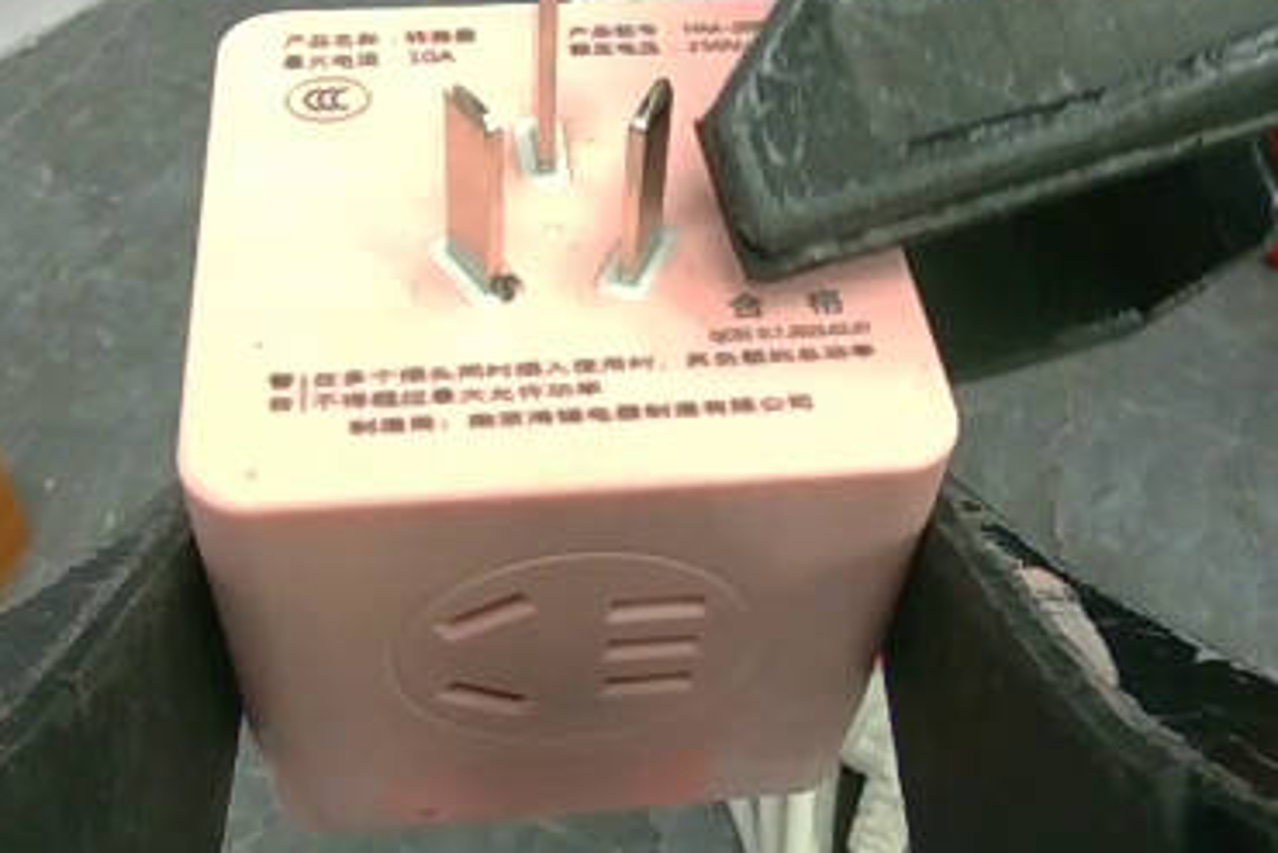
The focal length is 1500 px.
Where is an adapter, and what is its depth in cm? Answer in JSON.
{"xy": [561, 454], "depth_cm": 11.1}
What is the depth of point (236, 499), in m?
0.11
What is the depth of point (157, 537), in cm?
12.1
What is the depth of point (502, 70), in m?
0.14
